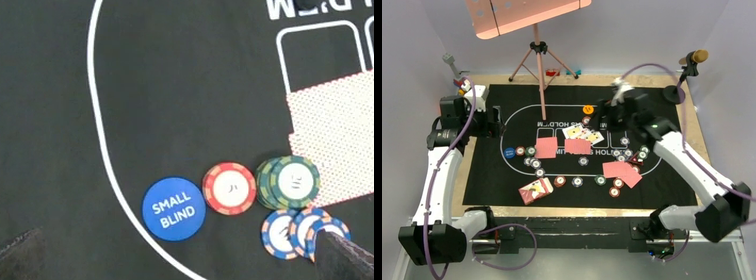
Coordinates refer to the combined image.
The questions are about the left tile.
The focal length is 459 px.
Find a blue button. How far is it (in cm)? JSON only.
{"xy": [175, 208], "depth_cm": 34.9}
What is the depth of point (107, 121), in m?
0.350
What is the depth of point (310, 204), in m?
0.368
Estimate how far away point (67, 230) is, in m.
0.341
